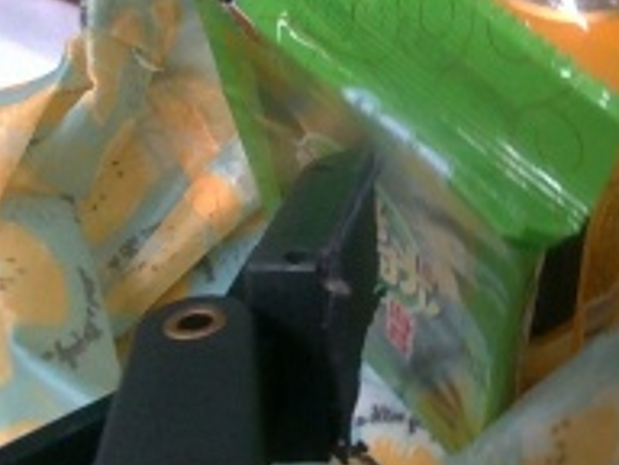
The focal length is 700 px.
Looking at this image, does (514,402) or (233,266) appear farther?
(233,266)

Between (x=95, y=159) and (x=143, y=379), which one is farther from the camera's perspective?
(x=95, y=159)

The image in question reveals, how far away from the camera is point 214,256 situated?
0.26 meters

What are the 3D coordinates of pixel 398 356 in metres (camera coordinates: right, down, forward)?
(0.025, 0.034, 0.194)

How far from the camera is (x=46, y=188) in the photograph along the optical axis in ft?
0.74

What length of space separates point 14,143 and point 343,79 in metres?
0.12

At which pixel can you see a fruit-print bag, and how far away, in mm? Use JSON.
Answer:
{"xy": [4, 256], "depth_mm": 187}

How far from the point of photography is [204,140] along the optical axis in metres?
0.28

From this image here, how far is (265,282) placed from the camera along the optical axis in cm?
7.5

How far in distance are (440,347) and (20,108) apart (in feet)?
0.44

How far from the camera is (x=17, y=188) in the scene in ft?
0.71

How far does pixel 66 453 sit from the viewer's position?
0.07m

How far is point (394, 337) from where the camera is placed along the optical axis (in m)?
0.19

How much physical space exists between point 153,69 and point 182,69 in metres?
0.03

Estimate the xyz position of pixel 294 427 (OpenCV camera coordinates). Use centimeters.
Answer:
(-0.1, 2.1, 8.1)

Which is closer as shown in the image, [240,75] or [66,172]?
[240,75]

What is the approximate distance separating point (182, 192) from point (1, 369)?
113mm

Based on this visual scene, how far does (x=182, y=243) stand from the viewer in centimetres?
24.8

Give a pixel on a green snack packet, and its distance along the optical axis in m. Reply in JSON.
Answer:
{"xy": [407, 43], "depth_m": 0.100}
